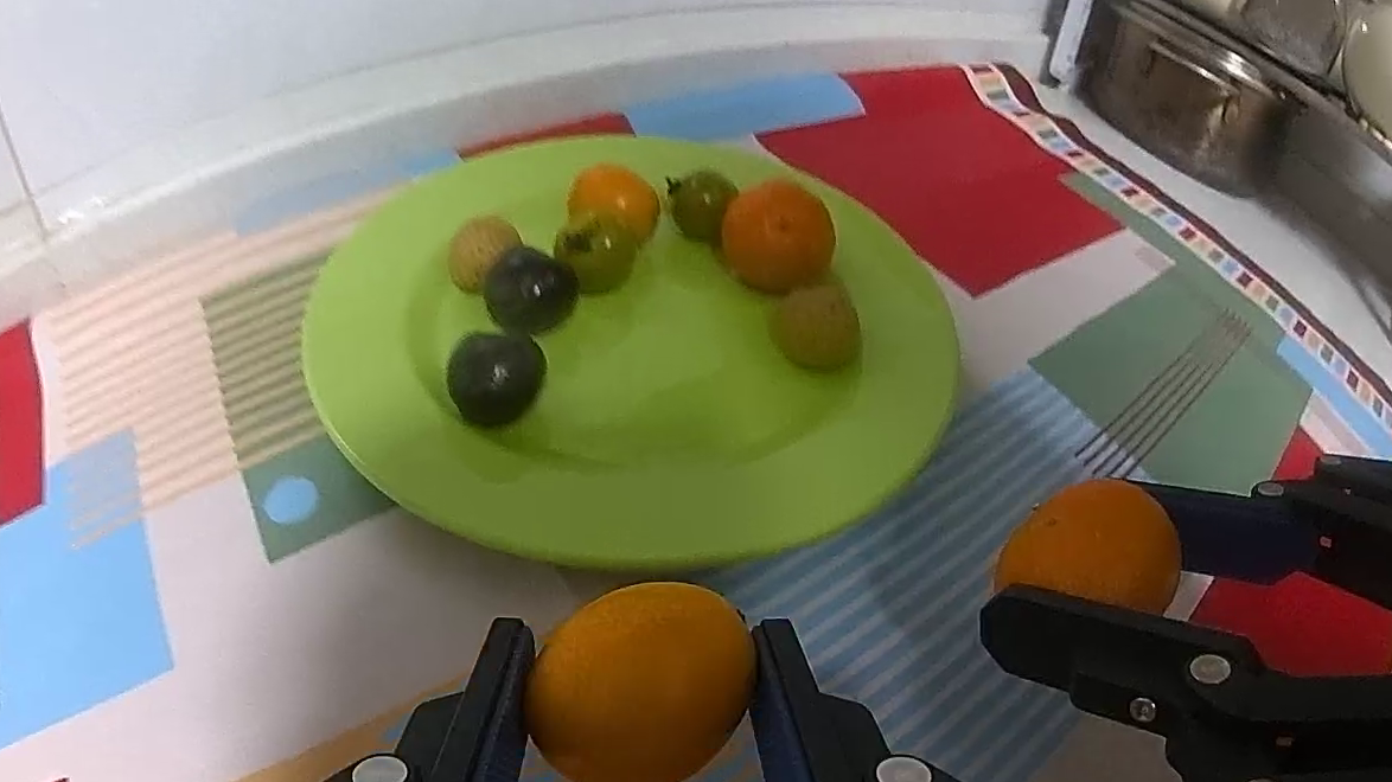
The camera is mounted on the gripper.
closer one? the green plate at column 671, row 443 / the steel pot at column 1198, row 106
The green plate.
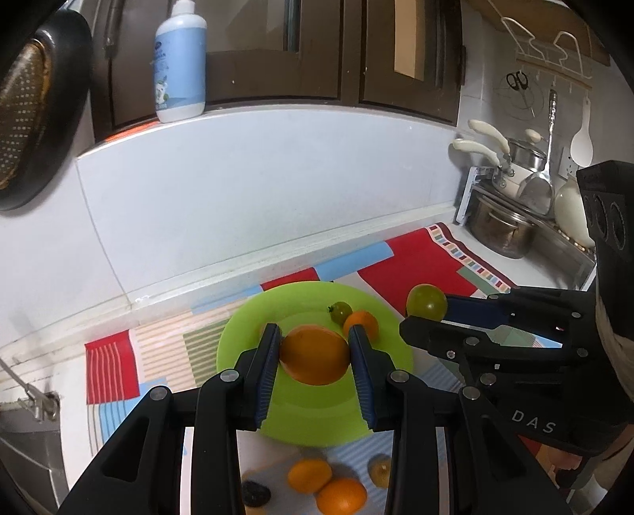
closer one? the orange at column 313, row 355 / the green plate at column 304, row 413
The orange.
